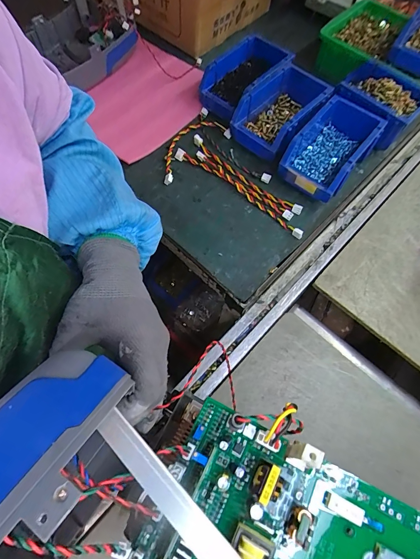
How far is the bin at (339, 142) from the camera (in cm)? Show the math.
Edges: (360, 107), (296, 188)
Physical size: about 17.9 cm
Apparent size = sqrt((360 - 296)^2 + (188 - 107)^2) = 103 px
Focal length: about 330 px
Distance = focal length * physical size / apparent size = 330 * 17.9 / 103 = 57.3 cm
